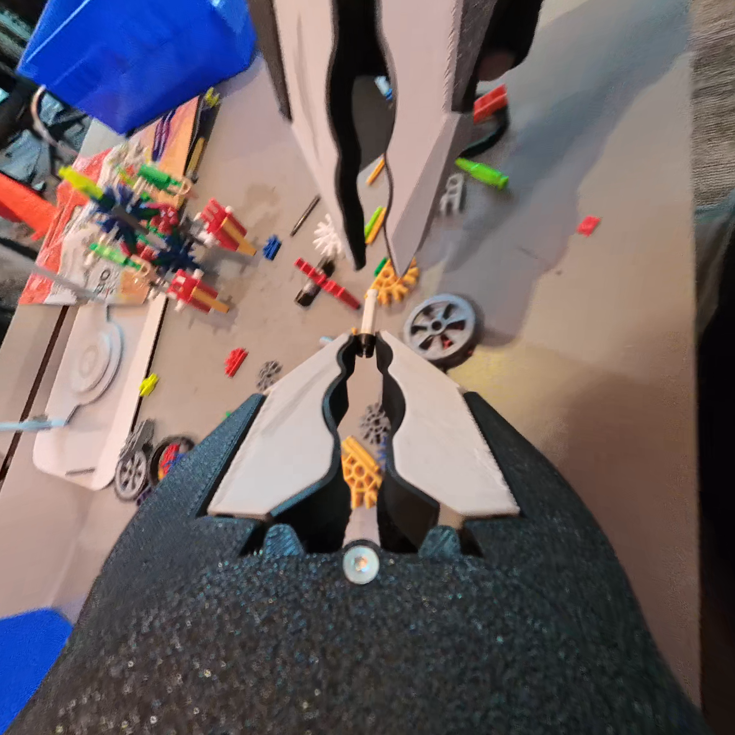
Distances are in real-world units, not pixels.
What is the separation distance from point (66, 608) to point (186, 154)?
42.8 cm

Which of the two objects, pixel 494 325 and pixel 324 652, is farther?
pixel 494 325

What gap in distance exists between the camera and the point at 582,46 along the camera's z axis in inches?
6.94

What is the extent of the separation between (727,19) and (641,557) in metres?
1.455

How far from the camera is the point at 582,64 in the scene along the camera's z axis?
0.571 ft

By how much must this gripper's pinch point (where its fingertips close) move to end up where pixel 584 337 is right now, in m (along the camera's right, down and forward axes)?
(0.100, 0.001, -0.009)

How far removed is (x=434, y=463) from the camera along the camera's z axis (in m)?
0.073

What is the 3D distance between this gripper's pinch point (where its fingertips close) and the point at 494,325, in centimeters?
6.7

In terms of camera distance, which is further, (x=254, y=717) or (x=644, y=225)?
(x=644, y=225)

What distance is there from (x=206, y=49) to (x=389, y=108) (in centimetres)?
32.0

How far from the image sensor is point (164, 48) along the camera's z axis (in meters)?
0.324

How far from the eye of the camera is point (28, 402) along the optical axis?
0.377 m

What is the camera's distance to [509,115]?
0.186 m

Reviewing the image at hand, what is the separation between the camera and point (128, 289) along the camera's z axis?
31.4 cm

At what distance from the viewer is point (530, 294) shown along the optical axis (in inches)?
6.19

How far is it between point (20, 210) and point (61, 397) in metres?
3.339

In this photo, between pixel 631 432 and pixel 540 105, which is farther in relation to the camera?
pixel 540 105

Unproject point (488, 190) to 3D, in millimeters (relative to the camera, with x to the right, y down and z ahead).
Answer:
(71, -104, 181)

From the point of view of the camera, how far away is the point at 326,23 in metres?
0.102

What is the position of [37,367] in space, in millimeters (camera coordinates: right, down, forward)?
(-415, 0, 388)

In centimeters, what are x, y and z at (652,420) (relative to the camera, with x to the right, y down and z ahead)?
(11.6, 2.1, 12.5)

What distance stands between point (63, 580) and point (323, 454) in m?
0.351

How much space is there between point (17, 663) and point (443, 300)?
351 mm

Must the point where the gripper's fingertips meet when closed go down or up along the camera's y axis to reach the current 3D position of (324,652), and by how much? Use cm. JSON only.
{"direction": "down", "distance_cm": 5.4}

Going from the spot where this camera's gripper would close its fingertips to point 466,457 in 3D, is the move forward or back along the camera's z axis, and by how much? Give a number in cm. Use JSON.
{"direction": "back", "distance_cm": 7.7}

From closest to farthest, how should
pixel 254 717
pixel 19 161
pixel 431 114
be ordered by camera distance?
pixel 254 717
pixel 431 114
pixel 19 161

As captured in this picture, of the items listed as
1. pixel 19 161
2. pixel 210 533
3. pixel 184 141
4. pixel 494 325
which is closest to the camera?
pixel 210 533
